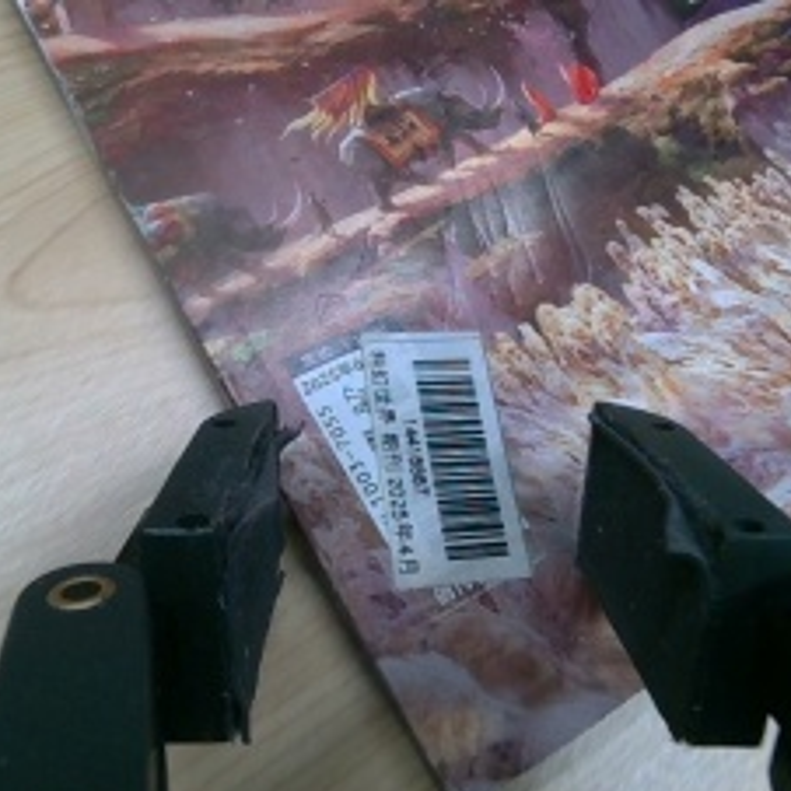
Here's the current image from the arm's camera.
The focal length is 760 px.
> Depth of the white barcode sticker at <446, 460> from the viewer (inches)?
3.9in.
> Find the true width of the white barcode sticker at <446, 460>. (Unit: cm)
Close to 1.6cm.
